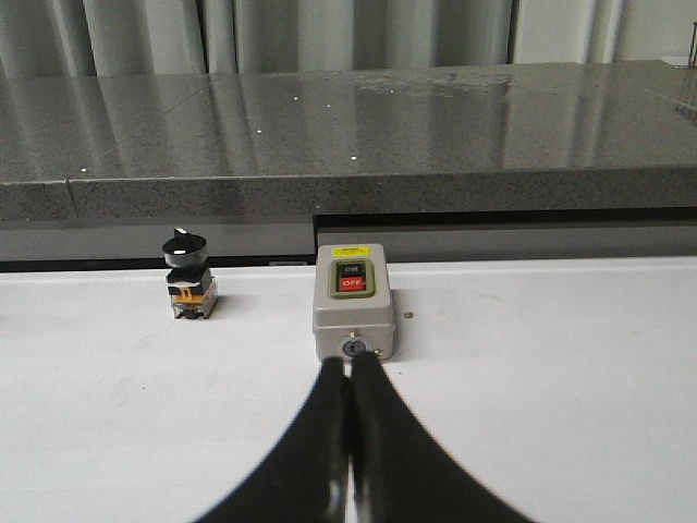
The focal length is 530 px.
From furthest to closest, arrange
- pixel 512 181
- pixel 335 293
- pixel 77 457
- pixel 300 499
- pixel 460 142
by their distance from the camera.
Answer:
pixel 460 142
pixel 512 181
pixel 335 293
pixel 77 457
pixel 300 499

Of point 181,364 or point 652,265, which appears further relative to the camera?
point 652,265

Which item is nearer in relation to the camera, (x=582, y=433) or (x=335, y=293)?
(x=582, y=433)

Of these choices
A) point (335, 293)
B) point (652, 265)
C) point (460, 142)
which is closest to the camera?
point (335, 293)

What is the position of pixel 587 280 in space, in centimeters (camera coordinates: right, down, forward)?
(22.5, 2.9, 50.1)

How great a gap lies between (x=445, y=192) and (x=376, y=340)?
0.569ft

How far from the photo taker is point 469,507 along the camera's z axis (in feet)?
0.20

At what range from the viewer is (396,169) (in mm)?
505

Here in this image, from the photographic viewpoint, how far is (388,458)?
74 millimetres

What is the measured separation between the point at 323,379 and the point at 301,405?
0.28 m

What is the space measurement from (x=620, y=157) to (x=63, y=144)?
23.32 inches

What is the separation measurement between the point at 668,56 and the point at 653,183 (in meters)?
0.76

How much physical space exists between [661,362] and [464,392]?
0.495ft

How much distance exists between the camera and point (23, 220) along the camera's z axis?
51.4 cm

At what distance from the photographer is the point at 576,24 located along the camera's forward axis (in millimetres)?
1043

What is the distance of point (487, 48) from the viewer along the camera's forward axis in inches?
41.87

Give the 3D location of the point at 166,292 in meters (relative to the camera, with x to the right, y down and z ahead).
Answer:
(-0.168, 0.041, 0.505)

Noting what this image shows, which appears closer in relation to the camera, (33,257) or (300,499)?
(300,499)

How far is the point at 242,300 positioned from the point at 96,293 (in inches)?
5.55

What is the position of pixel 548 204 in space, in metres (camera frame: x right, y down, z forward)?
(0.189, -0.041, 0.501)

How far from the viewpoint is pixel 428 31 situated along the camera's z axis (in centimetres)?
104.6

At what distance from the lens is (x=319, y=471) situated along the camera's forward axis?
0.07 m

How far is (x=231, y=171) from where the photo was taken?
0.51m
